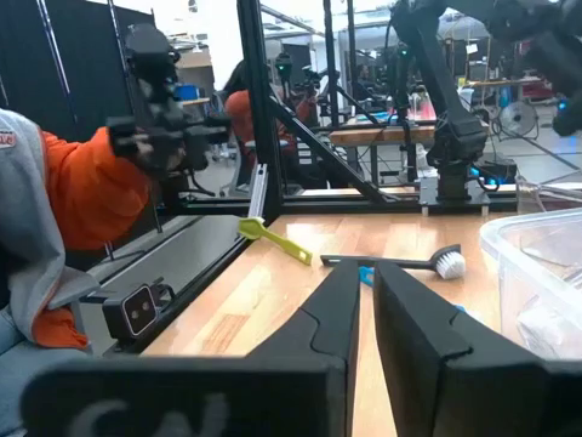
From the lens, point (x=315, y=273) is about 0.577 m away.
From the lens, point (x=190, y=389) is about 0.036 m away.
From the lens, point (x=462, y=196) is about 0.727 m away.
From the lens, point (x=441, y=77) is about 0.673 m away.
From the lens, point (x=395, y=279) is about 0.090 m away.
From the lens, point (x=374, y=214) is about 0.819 m away.
